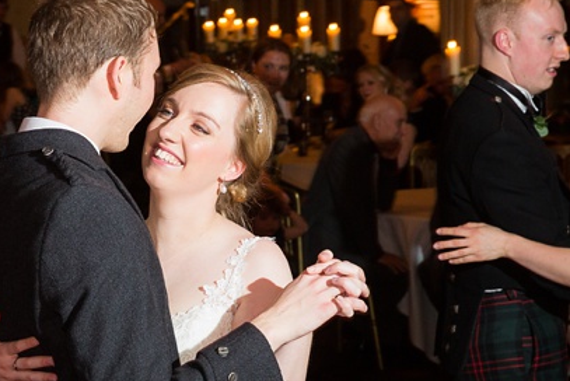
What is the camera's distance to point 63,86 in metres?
1.87

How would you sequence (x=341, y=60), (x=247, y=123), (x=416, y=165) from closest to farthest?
(x=247, y=123), (x=416, y=165), (x=341, y=60)

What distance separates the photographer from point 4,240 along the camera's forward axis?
1.82 meters

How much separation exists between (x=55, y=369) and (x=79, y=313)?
155 mm

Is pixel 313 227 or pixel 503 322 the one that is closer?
pixel 503 322

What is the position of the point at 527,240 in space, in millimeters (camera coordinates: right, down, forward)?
(532, 109, 2997)

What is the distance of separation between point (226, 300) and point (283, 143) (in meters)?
4.34

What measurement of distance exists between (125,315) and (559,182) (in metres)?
1.72

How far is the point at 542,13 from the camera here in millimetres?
3142

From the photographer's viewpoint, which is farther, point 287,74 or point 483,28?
point 287,74

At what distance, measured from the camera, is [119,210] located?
1.77 meters

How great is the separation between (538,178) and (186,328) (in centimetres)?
117

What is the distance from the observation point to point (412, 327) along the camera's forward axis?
6.43 metres

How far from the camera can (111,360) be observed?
1708 millimetres

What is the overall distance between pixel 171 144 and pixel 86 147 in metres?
0.42

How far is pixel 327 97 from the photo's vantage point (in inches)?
386

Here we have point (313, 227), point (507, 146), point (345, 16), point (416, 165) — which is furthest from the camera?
point (345, 16)

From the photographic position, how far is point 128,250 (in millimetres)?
1747

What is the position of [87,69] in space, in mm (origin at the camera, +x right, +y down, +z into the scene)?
(-275, -168, 1860)

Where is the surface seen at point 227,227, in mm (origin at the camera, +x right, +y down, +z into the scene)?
(-101, 65, 2358)

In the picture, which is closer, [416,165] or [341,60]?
[416,165]

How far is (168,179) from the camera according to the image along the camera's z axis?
2.29 meters

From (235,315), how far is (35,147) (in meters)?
0.55
